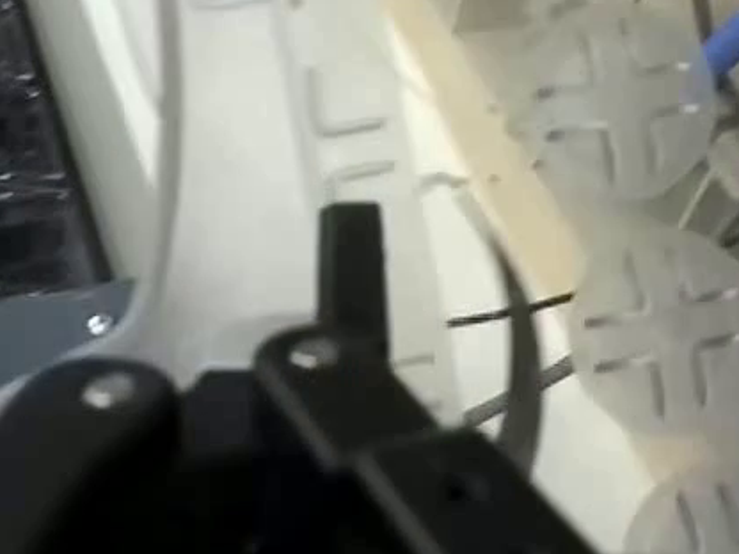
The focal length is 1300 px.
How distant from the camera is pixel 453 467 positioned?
101 mm

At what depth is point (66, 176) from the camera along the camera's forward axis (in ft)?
1.912

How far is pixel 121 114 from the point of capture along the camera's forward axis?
0.678 meters

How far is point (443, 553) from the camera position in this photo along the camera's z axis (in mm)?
91

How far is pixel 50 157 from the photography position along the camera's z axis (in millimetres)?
588

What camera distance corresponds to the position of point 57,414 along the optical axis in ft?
0.370

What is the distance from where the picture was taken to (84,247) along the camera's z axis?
560 millimetres

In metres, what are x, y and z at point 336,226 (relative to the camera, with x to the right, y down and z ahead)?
(-0.004, -0.006, 0.156)

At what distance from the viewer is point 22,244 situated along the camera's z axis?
1.797 ft

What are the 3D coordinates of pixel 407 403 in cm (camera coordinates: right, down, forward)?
(0.3, 1.1, 11.7)

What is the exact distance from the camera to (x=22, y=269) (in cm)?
53.9
